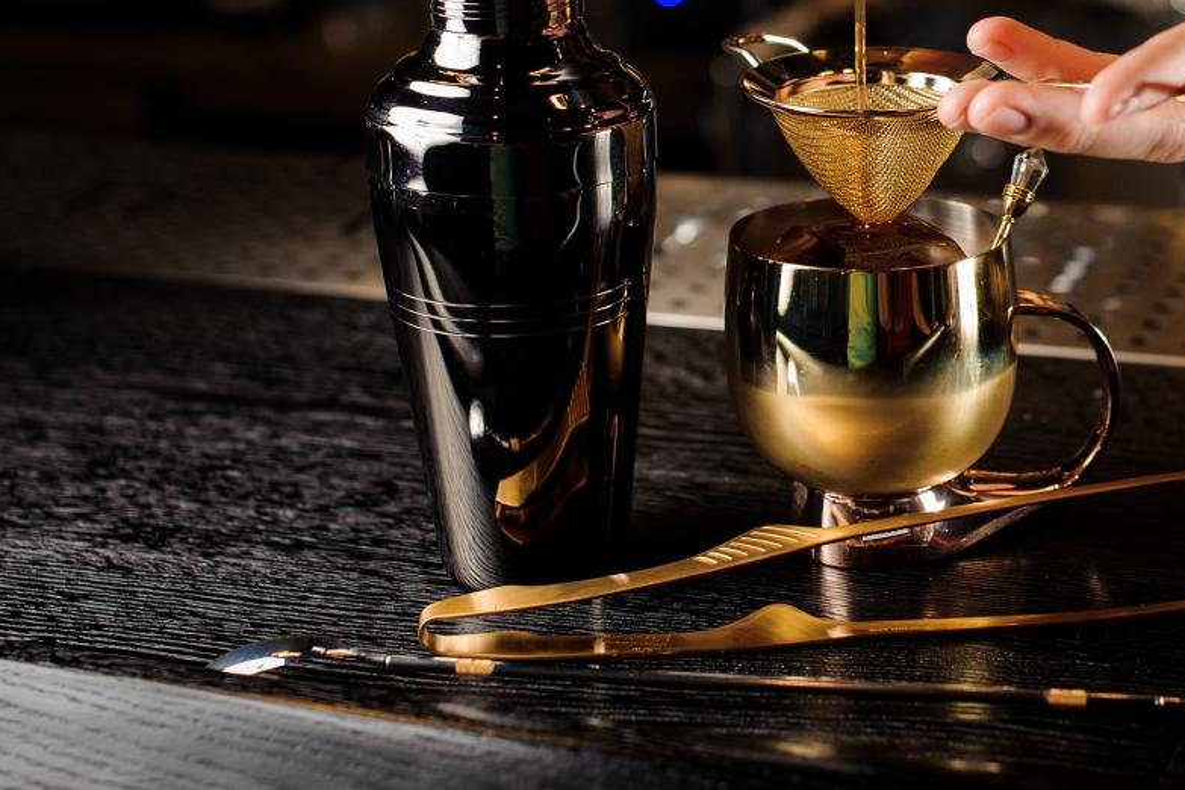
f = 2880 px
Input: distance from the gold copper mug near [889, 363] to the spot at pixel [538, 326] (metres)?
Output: roughly 0.107 m
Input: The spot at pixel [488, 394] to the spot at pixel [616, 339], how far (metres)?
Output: roughly 0.044 m
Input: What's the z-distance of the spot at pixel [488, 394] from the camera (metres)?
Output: roughly 0.878 m
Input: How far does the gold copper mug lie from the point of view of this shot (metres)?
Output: roughly 0.863 m
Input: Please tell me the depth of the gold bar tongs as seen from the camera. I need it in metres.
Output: roughly 0.855 m
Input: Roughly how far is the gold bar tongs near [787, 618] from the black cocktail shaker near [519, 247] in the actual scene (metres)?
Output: roughly 0.136 m
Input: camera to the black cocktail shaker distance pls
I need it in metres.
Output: roughly 0.858 m
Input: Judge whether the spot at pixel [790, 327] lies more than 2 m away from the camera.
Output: no
